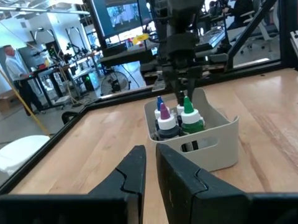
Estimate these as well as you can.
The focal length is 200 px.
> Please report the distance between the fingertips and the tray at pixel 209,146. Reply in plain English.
The tray at pixel 209,146 is 217 millimeters away.
